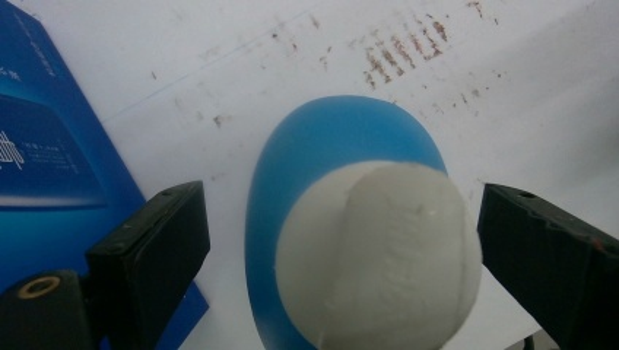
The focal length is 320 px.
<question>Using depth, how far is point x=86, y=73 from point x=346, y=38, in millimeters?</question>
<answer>Straight line: 195 millimeters.</answer>
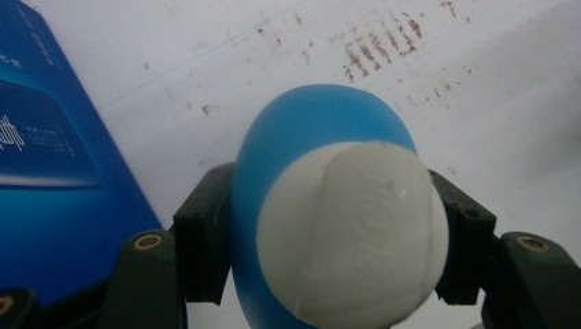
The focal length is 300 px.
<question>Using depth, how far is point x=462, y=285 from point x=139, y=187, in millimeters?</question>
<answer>Straight line: 226 millimeters.</answer>
